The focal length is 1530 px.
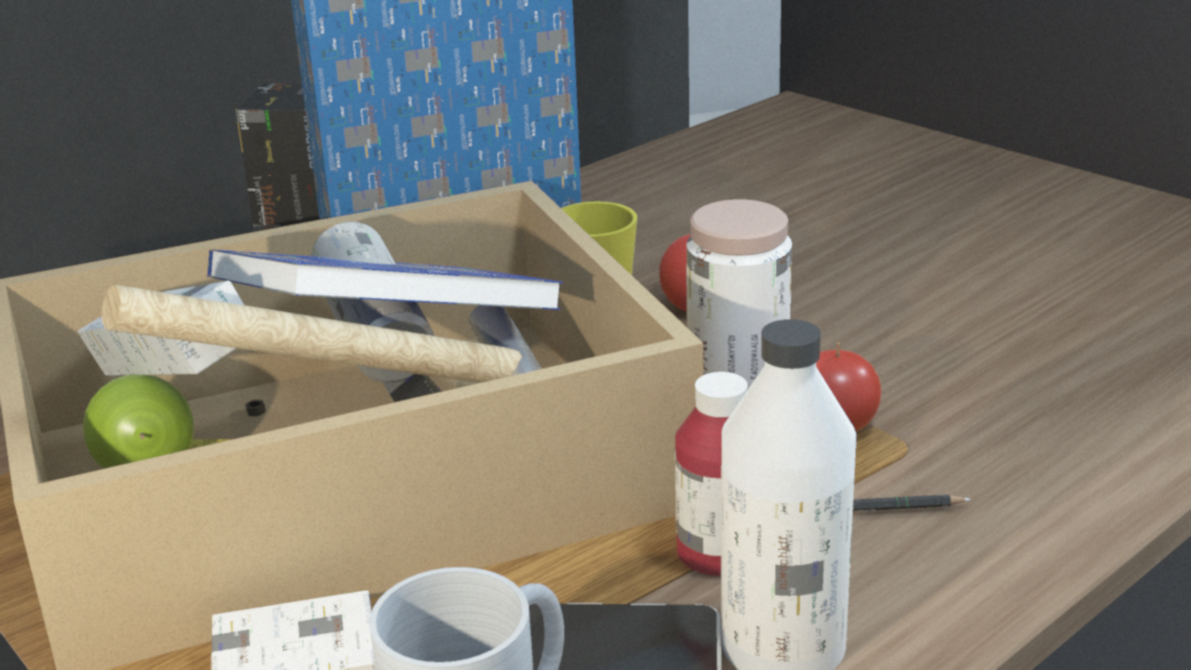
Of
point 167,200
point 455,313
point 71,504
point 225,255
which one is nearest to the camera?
point 71,504

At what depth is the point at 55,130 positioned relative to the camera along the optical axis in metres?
1.319

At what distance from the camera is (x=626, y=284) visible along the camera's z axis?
3.297 ft

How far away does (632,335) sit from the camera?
3.288 feet

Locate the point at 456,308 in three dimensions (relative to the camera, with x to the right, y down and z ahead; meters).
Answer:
(-0.108, -0.021, 1.182)

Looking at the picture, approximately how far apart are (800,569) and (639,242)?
0.607 meters

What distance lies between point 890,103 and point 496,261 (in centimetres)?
62.0

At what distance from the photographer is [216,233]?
146.4cm

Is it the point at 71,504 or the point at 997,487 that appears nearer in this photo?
the point at 71,504

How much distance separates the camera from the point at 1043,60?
146.8cm

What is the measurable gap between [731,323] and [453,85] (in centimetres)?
27.8

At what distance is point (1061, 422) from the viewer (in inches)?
41.84

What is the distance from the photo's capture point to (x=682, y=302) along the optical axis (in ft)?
3.975

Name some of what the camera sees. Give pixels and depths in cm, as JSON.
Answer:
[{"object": "hammer", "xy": [324, 335], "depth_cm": 89.9}, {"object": "book", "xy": [381, 280], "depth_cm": 92.4}]

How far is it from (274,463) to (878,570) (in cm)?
36.3

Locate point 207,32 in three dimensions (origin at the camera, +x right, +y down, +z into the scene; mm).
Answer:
(-353, -276, 1391)

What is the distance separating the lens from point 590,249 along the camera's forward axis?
41.58 inches

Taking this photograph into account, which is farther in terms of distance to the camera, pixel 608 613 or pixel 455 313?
pixel 455 313
